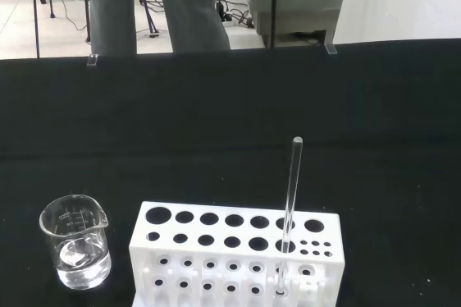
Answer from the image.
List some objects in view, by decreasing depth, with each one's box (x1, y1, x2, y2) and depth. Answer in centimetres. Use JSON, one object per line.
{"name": "glass beaker", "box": [39, 195, 112, 290], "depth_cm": 61.4}
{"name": "glass stirring rod", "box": [276, 137, 303, 296], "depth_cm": 41.3}

